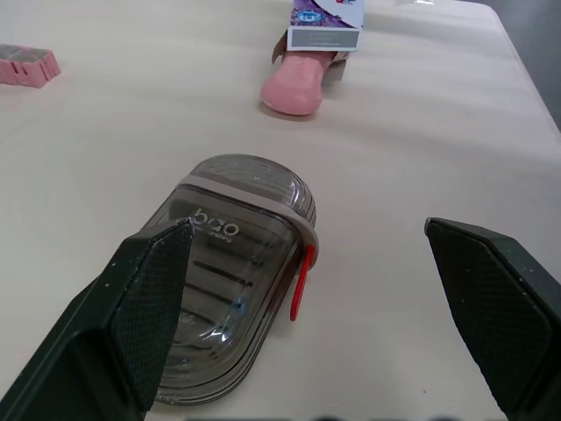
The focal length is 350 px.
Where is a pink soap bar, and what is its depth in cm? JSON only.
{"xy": [26, 66], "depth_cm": 27.8}
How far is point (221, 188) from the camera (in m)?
0.161
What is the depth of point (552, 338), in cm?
5.7
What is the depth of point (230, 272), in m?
0.135
